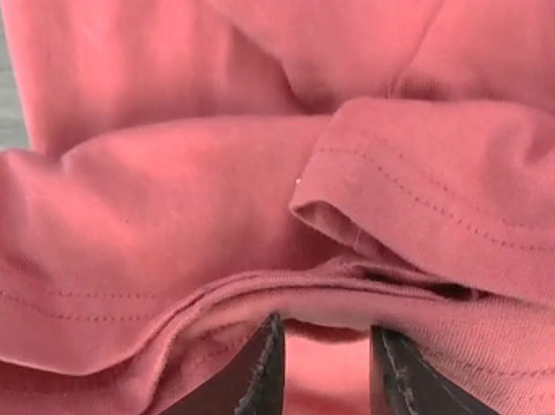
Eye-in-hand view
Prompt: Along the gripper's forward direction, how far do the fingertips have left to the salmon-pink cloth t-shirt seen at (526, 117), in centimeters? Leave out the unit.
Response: 4.6

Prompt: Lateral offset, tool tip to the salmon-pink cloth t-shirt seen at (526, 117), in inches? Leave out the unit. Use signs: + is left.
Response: -1.9

